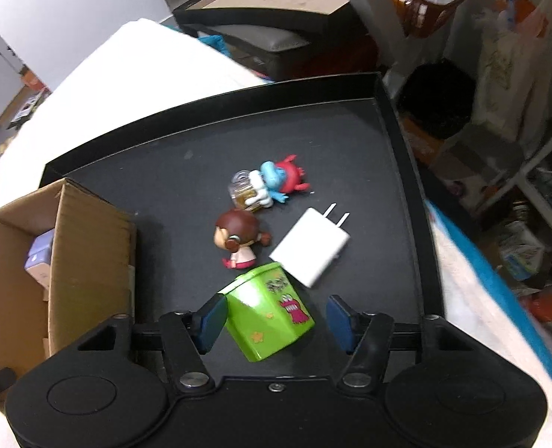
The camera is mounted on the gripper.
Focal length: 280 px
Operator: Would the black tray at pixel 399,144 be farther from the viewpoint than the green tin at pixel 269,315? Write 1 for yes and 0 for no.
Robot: 1
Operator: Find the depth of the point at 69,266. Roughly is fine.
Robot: Around 141 mm.
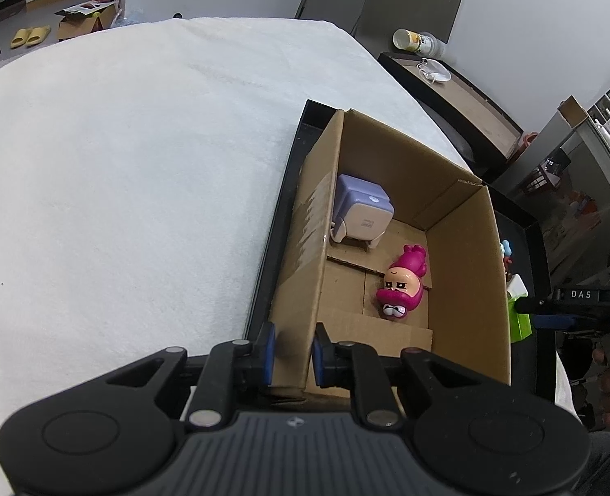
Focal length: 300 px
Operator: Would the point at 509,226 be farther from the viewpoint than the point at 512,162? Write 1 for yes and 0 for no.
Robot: 0
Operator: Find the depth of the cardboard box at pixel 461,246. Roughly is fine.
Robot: Around 249 mm.
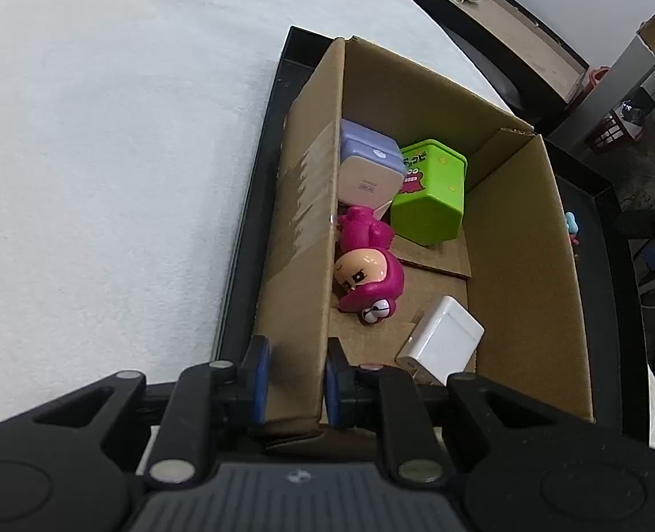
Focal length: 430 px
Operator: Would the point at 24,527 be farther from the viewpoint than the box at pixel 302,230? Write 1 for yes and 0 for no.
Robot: 0
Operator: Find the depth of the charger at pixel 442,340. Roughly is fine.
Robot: Around 232 mm.
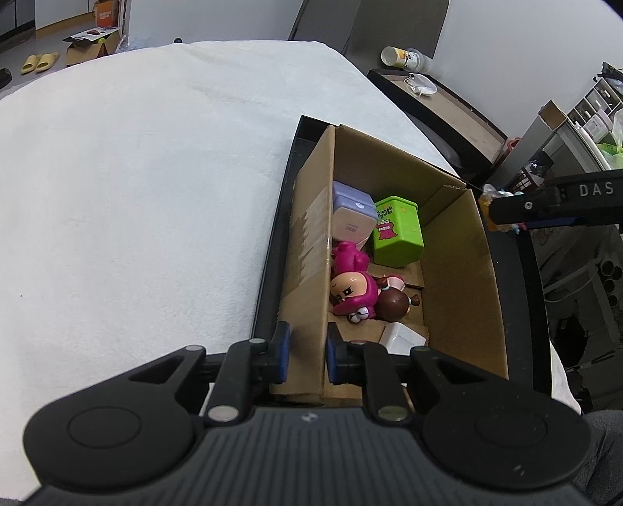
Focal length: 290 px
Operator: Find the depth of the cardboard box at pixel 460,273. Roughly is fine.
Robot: Around 234 mm.
